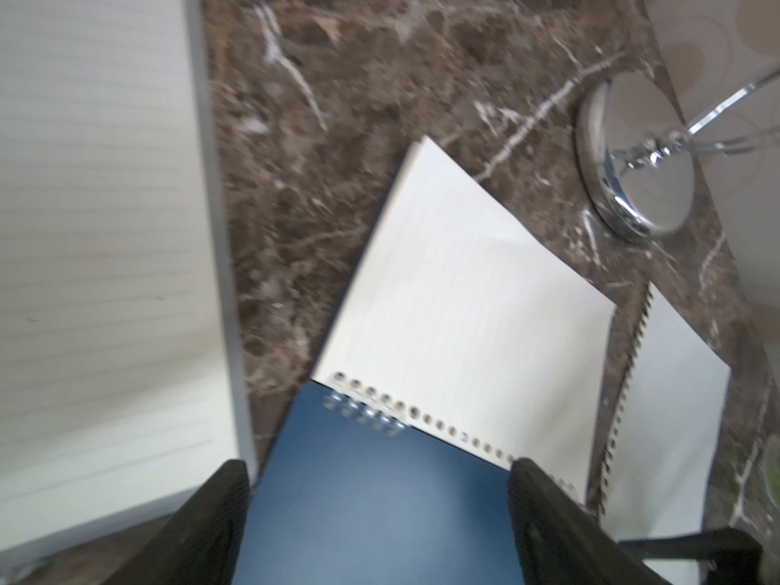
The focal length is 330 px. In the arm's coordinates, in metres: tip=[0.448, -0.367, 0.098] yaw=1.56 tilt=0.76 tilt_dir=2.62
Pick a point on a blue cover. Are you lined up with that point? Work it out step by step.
Blue cover: pixel (372, 506)
Where the gripper would land if lowered vertically: (312, 424)
Offset right in the picture ≈ 0.033 m
Offset up in the picture ≈ -0.043 m
Picture right, in the arm's axes = (cos(yaw), sin(yaw)) = (cos(1.56), sin(1.56)) = (0.011, 1.000)
Picture up, in the arm's axes = (-sin(yaw), cos(yaw)) = (-1.000, 0.011)
Move = offset right × picture right + offset up × picture up = 0.033 × (0.011, 1.000) + (-0.043) × (-1.000, 0.011) = (0.043, 0.033) m
New position = tip + move = (0.448, -0.367) + (0.043, 0.033) = (0.491, -0.334) m
Distance to move = √(0.043² + 0.033²) = 0.054 m
Lined up (within 0.02 m)? 0.054 ≥ 0.02, so no
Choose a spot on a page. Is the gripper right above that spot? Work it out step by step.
Page: pixel (470, 327)
Where the gripper would land if lowered vertically: (312, 424)
Offset right in the picture ≈ 0.101 m
Offset up in the picture ≈ 0.047 m
Picture right, in the arm's axes = (cos(yaw), sin(yaw)) = (cos(1.56), sin(1.56)) = (0.011, 1.000)
Picture up, in the arm's axes = (-sin(yaw), cos(yaw)) = (-1.000, 0.011)
Move = offset right × picture right + offset up × picture up = 0.101 × (0.011, 1.000) + 0.047 × (-1.000, 0.011) = (-0.046, 0.102) m
New position = tip + move = (0.448, -0.367) + (-0.046, 0.102) = (0.402, -0.265) m
Distance to move = √((-0.046)² + 0.102²) = 0.112 m
Lined up (within 0.02 m)? 0.112 ≥ 0.02, so no
